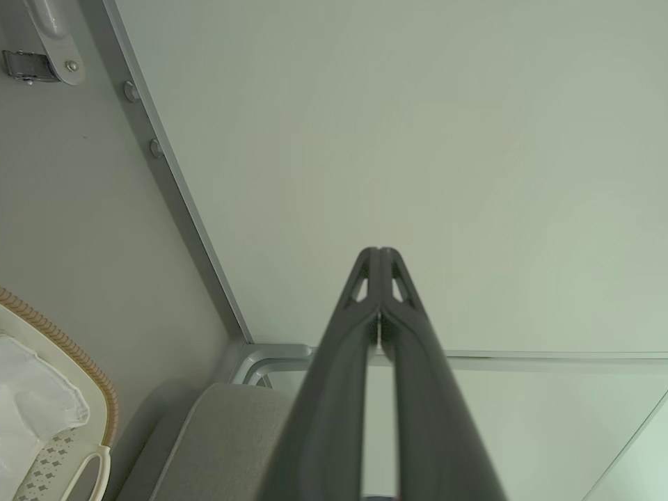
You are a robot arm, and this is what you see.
In this picture, how far from the camera is the spot at (x=207, y=344) (mm)?
Answer: 874mm
i need the depth for the spot at (x=323, y=101)
Answer in mm.
Answer: 537mm
The spot at (x=28, y=38) — depth (mm)?
Answer: 461mm
